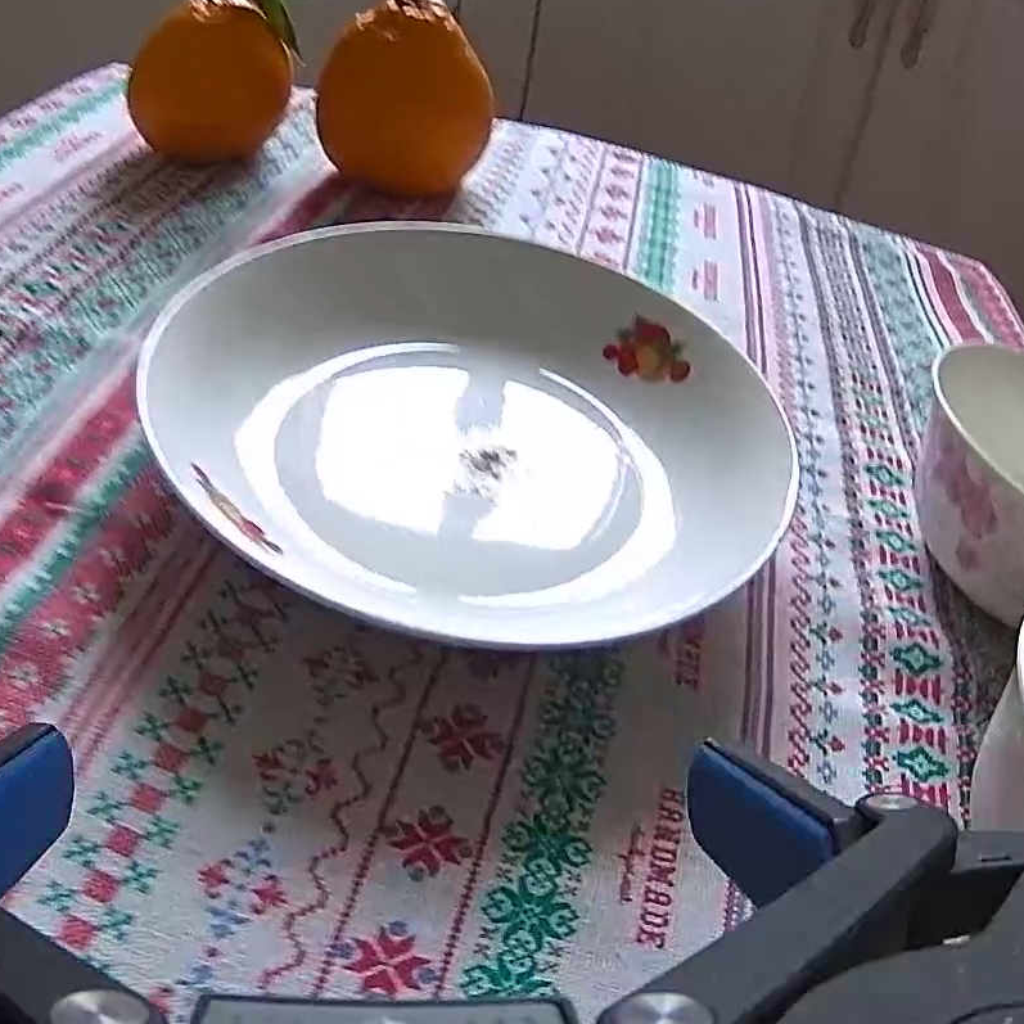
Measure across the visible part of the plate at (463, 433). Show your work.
True size: about 17.4 cm
Edge pixels: (138, 365), (791, 506)
Apparent size = sqrt((791 - 138)^2 + (506 - 365)^2) = 668 px
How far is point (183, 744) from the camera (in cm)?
20.0
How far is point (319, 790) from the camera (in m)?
0.196
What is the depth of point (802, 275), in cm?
41.0
